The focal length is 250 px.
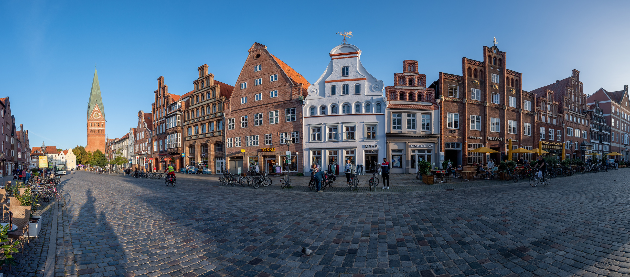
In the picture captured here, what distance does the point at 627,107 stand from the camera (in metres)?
57.7

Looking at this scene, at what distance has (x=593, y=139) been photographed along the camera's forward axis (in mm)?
47438

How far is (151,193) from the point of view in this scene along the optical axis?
47.2ft

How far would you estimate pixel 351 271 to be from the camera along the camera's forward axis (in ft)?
13.3

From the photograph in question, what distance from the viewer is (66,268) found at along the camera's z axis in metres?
4.39

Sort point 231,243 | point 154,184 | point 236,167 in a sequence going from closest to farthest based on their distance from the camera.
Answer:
point 231,243 → point 154,184 → point 236,167

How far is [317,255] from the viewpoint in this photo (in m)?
4.72

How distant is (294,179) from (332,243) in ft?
58.9

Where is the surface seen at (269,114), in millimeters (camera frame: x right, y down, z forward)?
(-5787, -3123, 31547)

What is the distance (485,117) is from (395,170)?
1380 cm

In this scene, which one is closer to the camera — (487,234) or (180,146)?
(487,234)

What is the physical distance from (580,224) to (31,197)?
56.1ft

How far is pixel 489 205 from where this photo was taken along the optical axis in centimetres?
879

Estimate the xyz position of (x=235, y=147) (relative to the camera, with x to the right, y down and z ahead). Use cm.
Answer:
(-1123, 121, 3472)

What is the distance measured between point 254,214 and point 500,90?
35736 millimetres

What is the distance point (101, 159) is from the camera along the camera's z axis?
7088 cm

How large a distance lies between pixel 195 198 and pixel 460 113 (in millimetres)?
29079

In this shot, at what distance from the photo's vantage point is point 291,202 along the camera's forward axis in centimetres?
1041

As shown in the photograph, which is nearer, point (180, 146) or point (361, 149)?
point (361, 149)

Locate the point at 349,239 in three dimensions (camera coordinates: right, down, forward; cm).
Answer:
(77, 227, 556)

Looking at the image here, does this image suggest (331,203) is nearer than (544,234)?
No

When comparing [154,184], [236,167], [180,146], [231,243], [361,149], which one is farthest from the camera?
[180,146]

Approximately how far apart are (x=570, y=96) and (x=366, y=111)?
135ft
